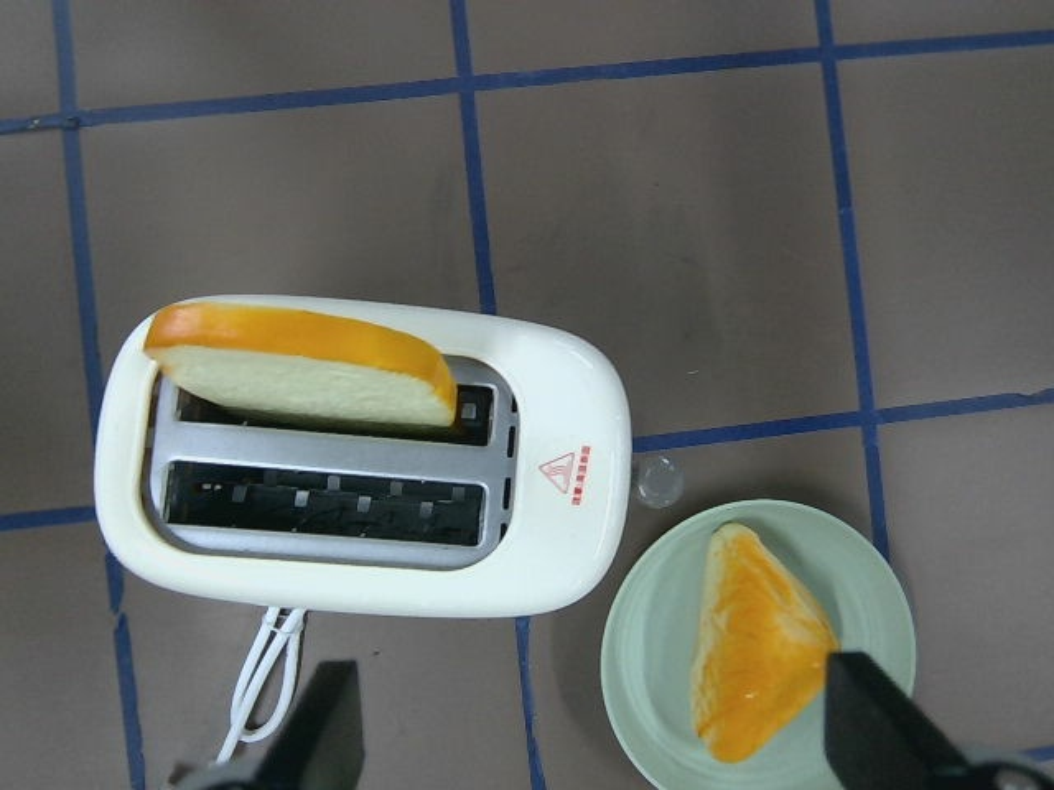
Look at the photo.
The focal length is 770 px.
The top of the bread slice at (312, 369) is 0.247 m above the table.
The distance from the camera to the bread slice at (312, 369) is 0.255 m.
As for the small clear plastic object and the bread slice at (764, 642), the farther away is the bread slice.
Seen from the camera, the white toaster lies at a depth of 0.321 m.
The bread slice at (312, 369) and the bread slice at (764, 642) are 0.325 m apart.
